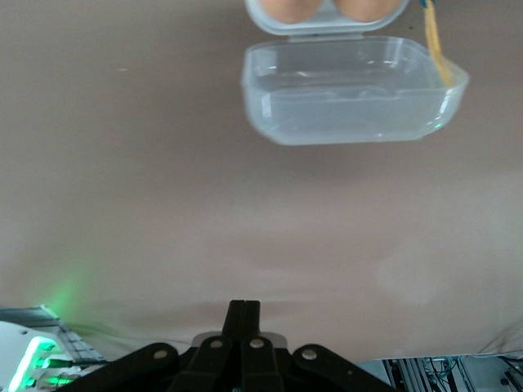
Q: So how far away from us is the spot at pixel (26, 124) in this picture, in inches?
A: The distance between the lens and the spot at pixel (26, 124) is 11.1 in.
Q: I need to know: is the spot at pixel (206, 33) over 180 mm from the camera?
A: Yep
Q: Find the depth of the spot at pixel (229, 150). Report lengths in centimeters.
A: From the lens, the spot at pixel (229, 150) is about 30.4 cm away.
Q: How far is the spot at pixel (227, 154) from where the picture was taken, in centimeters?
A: The spot at pixel (227, 154) sits 30.7 cm from the camera.
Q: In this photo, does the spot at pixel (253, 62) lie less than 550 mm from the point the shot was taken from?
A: Yep
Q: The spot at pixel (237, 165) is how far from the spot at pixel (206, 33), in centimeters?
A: The distance separating the spot at pixel (206, 33) and the spot at pixel (237, 165) is roughly 12.4 cm.
